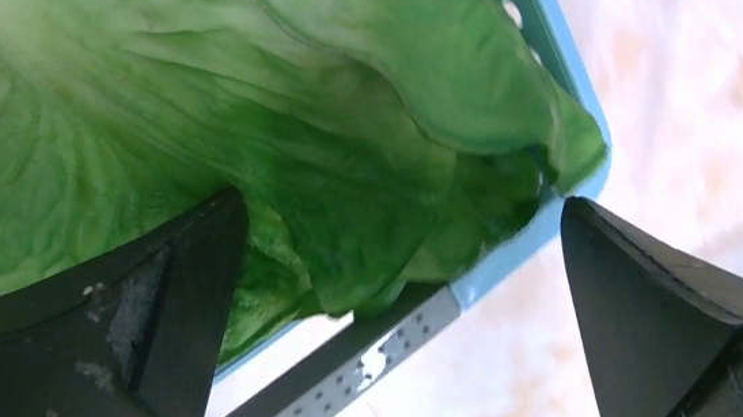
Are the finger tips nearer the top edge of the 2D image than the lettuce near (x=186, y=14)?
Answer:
no
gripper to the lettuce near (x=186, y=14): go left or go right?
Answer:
left
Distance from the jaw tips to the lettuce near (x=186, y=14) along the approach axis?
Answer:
around 2.4 cm
